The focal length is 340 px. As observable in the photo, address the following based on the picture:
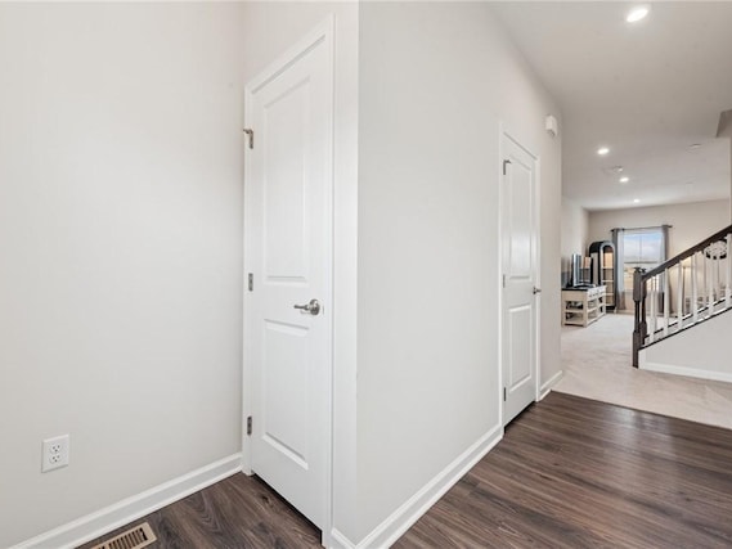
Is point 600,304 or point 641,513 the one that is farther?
point 600,304

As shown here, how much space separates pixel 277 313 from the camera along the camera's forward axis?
1.61m

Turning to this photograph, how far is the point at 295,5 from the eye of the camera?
150 centimetres

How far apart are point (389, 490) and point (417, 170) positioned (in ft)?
4.38

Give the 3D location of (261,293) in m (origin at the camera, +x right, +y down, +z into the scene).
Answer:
(-0.53, 0.10, 1.70)

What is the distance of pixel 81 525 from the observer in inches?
51.3

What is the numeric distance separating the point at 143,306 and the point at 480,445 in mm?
1910

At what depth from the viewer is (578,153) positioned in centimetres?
492

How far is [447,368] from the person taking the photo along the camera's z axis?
171 cm

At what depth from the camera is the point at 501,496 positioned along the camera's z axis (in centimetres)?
162

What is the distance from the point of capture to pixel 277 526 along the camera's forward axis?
141 centimetres

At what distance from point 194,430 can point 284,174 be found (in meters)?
1.31

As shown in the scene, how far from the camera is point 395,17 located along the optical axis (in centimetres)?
138

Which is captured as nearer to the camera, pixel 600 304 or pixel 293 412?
pixel 293 412

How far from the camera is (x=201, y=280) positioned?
5.49 feet

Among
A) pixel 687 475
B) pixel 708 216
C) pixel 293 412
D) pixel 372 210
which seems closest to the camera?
pixel 372 210

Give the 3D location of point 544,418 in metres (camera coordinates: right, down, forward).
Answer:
(1.28, 1.04, 2.50)

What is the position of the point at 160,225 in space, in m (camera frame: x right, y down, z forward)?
(-0.94, -0.22, 1.53)

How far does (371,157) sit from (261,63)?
924 millimetres

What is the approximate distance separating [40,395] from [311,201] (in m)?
1.25

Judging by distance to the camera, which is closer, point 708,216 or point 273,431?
point 273,431

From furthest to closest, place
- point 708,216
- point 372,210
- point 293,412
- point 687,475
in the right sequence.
point 708,216
point 687,475
point 293,412
point 372,210

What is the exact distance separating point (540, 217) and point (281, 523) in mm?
2740
